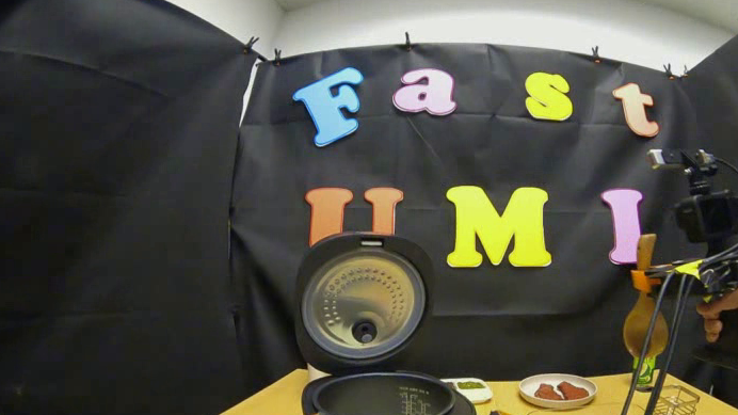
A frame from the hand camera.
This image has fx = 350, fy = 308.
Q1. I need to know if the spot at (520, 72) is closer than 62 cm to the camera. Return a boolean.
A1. false

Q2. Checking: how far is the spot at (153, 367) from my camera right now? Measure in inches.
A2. The spot at (153, 367) appears at a camera distance of 28.4 in.

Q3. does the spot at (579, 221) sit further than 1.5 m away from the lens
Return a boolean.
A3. false

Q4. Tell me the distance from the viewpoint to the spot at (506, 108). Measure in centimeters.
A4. The camera sees the spot at (506, 108) at a depth of 110.0 cm.

